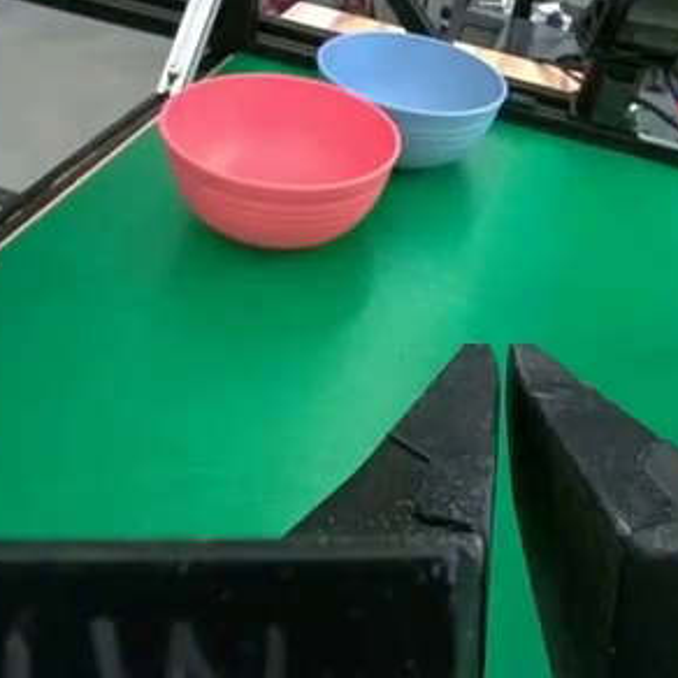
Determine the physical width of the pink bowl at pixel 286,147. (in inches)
My estimate is 5.8 inches.
